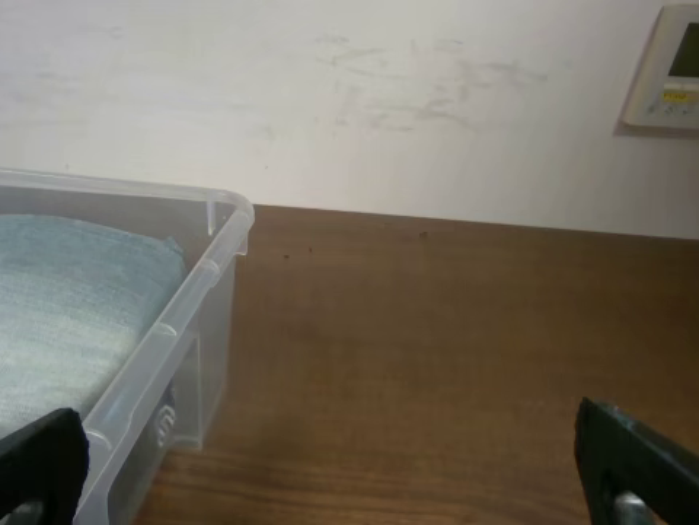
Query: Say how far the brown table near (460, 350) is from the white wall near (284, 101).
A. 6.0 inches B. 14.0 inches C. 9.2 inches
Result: B
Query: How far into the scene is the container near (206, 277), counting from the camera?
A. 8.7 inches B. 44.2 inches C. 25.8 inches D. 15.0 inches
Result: A
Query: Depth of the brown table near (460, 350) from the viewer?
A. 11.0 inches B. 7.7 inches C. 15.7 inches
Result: C
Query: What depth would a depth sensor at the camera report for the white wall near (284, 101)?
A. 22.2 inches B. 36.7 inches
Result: A
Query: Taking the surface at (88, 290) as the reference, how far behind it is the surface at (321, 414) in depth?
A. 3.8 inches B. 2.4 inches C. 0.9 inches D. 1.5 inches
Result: A
